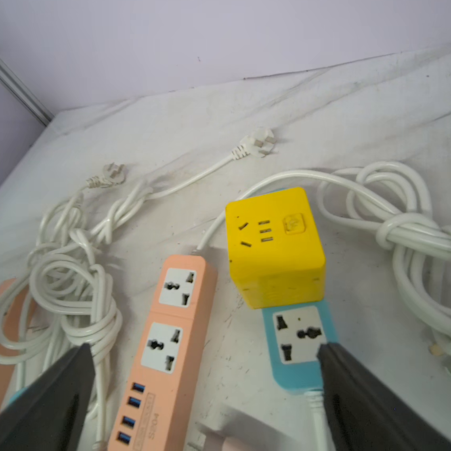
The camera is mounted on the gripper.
Q1. From the camera's view, which of the two is not the leftmost: the yellow cube at (276, 253) or the peach plastic power strip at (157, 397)?
A1. the yellow cube

Q2. Suppose you tipped the photo onto its side so its top edge faced right. Which of the peach plastic power strip or the yellow cube at (276, 253) would sit nearer the right edge?
A2. the yellow cube

Q3. Reading the scene right to left like a line of text, which comes first, the peach plastic power strip or the yellow cube at (276, 253)?
A3. the yellow cube

